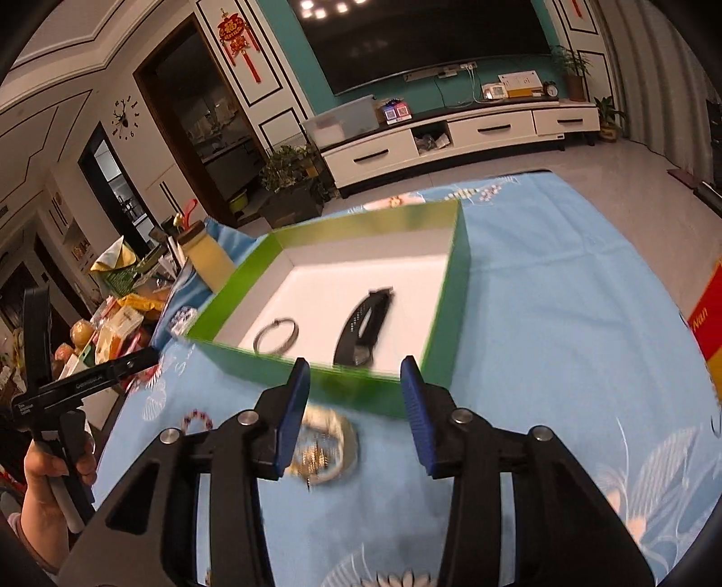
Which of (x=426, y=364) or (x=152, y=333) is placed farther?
(x=152, y=333)

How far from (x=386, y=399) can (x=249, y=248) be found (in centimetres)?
52.1

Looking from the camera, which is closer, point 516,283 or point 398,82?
point 516,283

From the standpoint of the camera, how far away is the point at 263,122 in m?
1.77

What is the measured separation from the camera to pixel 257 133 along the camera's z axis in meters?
1.84

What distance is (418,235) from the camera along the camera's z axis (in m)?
0.31

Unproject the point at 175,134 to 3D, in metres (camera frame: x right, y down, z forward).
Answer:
(-1.762, -1.545, 1.931)

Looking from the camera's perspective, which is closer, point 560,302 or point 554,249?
point 560,302

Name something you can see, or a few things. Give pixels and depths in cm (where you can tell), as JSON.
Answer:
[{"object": "bead bracelet", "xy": [196, 420]}, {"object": "yellow bottle", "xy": [205, 259], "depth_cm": 45.5}, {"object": "silver bangle", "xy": [276, 335]}, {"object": "green box", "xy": [356, 388], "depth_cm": 16.9}, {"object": "black watch band", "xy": [363, 323]}]

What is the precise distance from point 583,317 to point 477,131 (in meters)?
1.70

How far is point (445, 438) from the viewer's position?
2.78 inches

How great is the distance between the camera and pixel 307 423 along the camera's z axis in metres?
0.18

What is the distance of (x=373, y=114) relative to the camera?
146.9 centimetres

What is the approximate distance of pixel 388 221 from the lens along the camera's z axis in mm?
309

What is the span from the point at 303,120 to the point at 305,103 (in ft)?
0.45

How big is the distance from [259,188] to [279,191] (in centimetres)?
184.1

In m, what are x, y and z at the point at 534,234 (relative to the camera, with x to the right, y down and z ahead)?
(0.216, -0.073, 0.283)

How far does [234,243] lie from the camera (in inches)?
21.94
